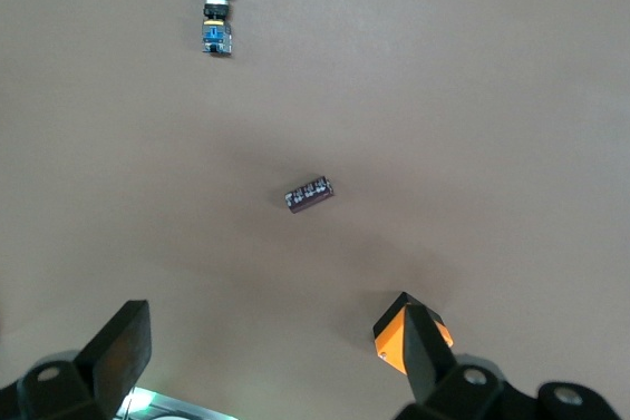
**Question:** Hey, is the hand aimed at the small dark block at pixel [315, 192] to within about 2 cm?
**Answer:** No

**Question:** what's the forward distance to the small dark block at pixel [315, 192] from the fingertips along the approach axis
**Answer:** 414 mm

